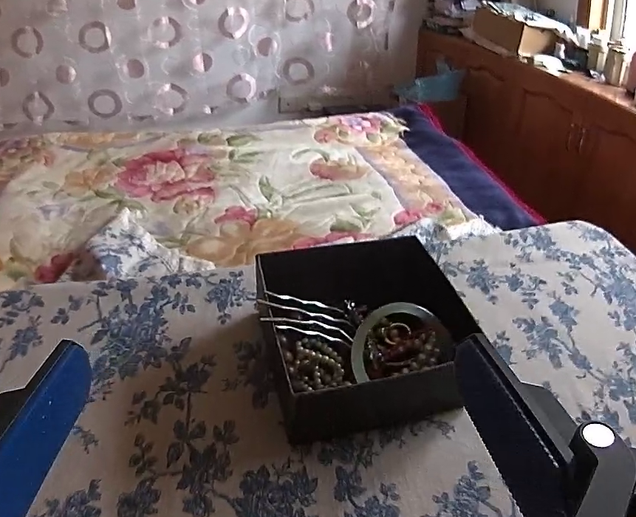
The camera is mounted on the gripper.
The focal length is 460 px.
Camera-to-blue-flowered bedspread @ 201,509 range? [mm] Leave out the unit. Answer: 227
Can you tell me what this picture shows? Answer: An open container of beads, hairpins and a pale bangle sits on flowery fabric between two gripper jaws, with a bed and wooden cabinets behind it.
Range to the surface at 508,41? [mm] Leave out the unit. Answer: 1603
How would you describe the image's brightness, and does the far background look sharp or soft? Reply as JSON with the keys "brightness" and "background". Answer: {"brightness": "moderate", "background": "soft"}
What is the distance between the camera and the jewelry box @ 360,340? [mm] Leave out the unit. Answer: 286
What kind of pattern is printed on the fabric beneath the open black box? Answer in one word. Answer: Floral
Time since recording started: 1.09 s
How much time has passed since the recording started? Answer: 1.09 seconds have passed since the recording started.
